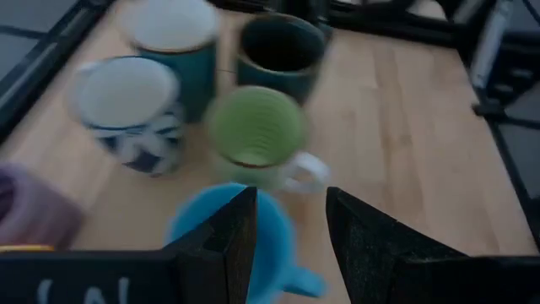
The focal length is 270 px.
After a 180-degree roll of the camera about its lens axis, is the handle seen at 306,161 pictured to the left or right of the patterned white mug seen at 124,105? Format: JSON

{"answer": "left"}

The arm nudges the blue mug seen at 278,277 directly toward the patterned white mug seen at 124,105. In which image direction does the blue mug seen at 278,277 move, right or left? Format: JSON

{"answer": "left"}

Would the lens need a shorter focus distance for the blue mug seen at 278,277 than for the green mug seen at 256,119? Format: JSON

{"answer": "yes"}

